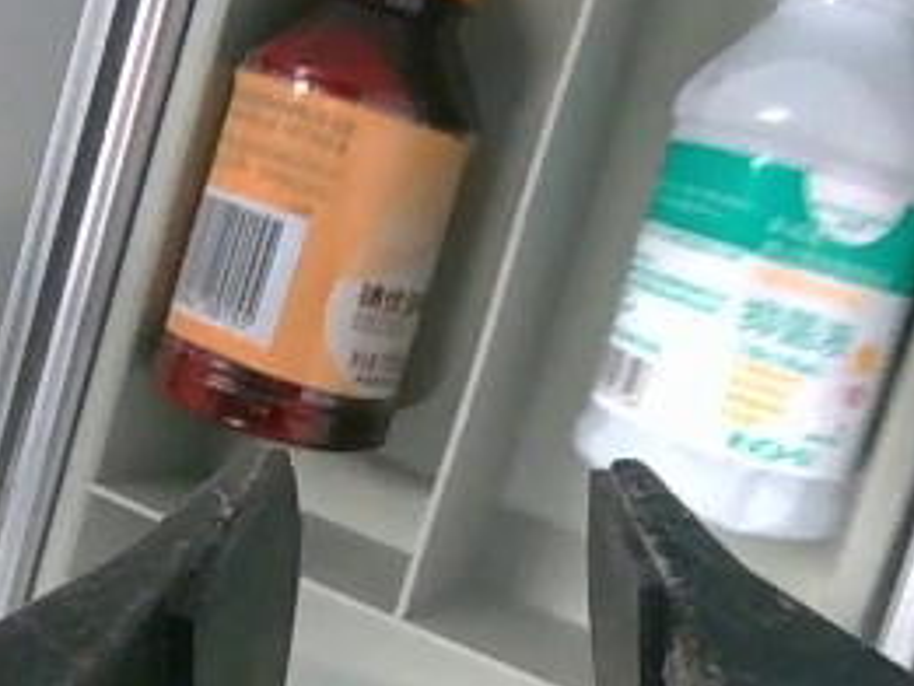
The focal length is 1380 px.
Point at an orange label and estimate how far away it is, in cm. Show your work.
Position in the image: (309, 257)
Opposite edges: (275, 377), (354, 105)
Span in the image = √((354 - 275)² + (377 - 105)²) = 283 px
Actual span ≈ 4.8 cm
Distance from the camera = focal length × actual span / span in the image = 1380 × 4.8 / 283 = 23.4 cm
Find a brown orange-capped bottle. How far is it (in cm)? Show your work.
Position in the image: (348, 131)
Opposite edges: (224, 125), (456, 191)
Span in the image = √((456 - 224)² + (191 - 125)²) = 241 px
Actual span ≈ 4.2 cm
Distance from the camera = focal length × actual span / span in the image = 1380 × 4.2 / 241 = 24.0 cm
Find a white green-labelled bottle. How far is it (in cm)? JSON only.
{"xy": [807, 183], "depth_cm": 20.2}
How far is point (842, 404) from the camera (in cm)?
20.8
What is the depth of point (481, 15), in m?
0.258
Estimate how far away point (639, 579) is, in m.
0.105
